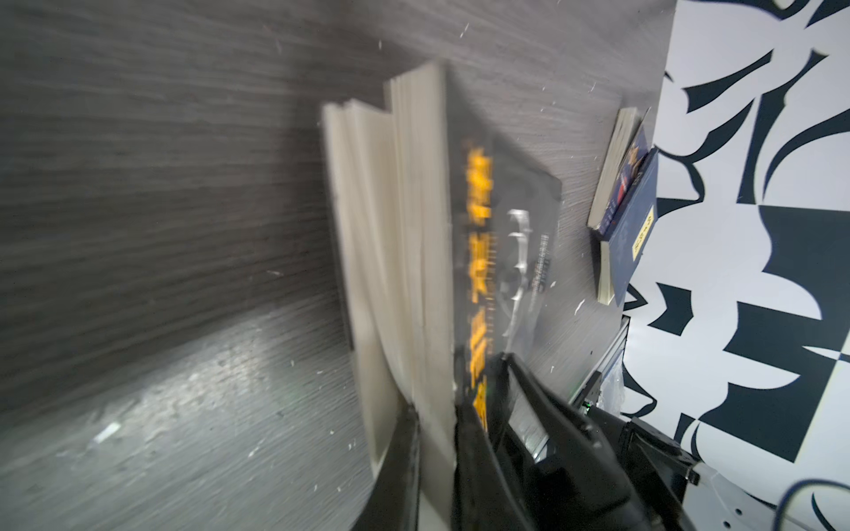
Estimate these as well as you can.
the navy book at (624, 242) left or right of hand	Right.
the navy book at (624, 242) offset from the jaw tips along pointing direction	304 mm.
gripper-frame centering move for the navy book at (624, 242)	261 mm right; 81 mm down.
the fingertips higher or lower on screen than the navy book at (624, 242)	Lower.
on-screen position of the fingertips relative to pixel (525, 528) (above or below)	Above.
